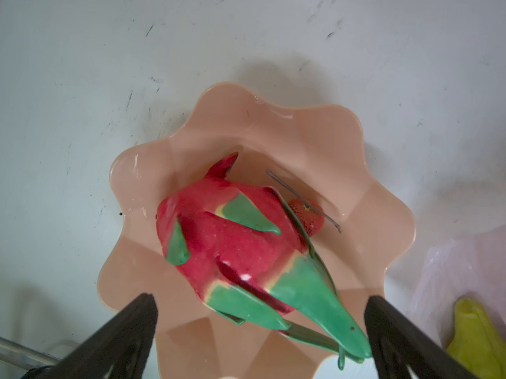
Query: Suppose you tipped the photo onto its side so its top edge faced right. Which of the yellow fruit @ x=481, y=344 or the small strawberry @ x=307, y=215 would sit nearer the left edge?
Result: the yellow fruit
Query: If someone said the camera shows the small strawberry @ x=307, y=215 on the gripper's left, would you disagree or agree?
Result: disagree
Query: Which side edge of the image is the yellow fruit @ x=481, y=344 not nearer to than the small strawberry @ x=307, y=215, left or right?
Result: left
